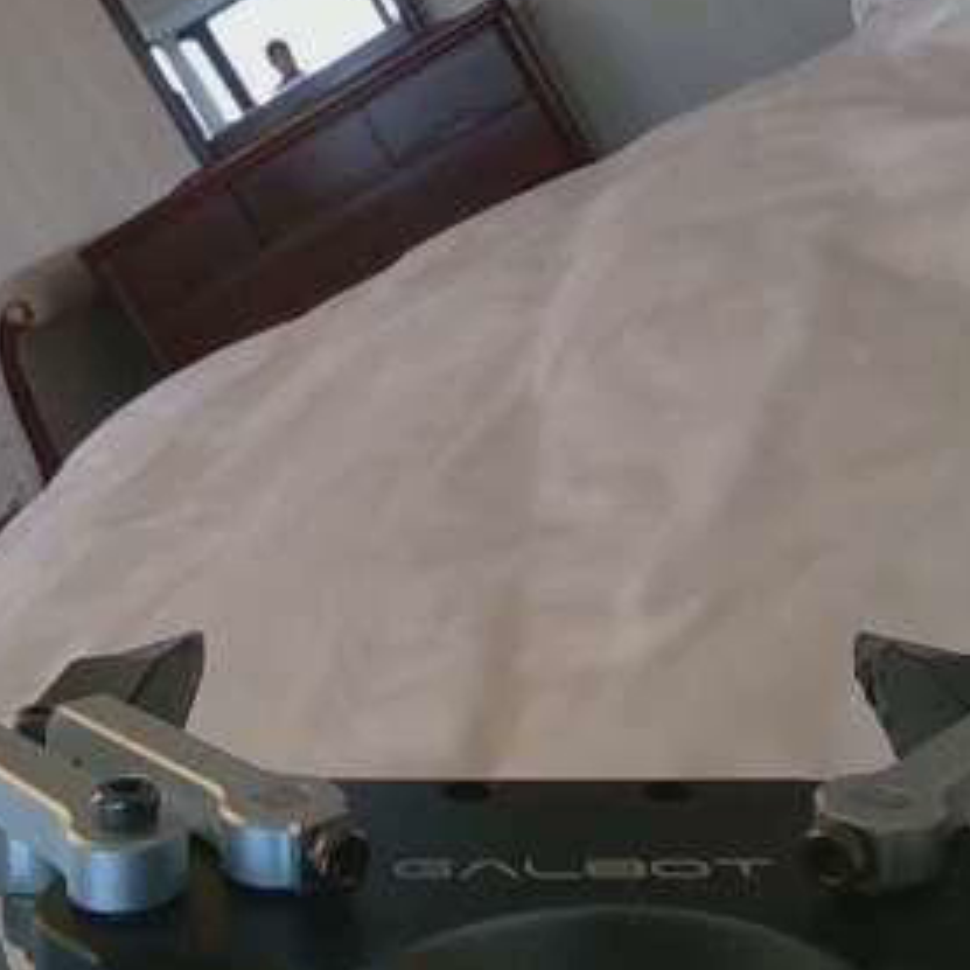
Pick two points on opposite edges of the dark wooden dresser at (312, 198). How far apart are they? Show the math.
Real span ≈ 113.7 cm
Endpoints: (120, 301), (547, 74)
Span in the image = √((547 - 120)² + (301 - 74)²) = 484 px
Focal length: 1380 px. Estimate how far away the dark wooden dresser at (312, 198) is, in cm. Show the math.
Depth = focal length × real span / span in the image = 1380 × 113.7 / 484 = 324.2 cm
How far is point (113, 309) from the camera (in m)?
3.45
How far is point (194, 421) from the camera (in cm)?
119.4
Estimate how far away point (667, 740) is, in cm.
32.4
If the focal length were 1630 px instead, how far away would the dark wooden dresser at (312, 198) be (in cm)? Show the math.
Depth = focal length × real span / span in the image = 1630 × 113.7 / 484 = 382.9 cm
